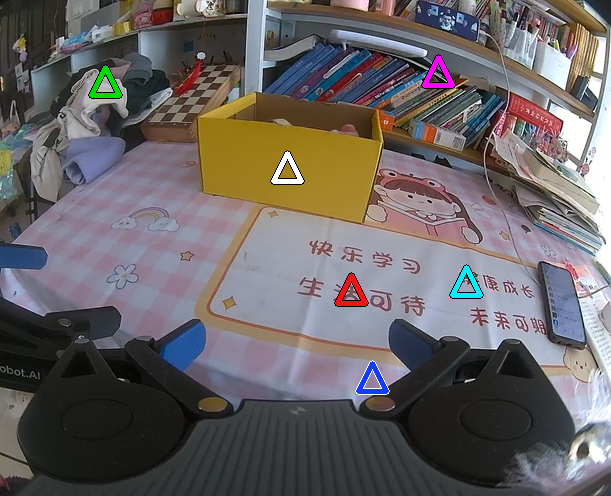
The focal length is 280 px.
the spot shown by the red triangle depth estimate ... 28.9 cm
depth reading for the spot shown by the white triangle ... 34.7 cm
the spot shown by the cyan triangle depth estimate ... 31.2 cm
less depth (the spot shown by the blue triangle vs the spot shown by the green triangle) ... the spot shown by the blue triangle
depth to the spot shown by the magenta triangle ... 56.9 cm
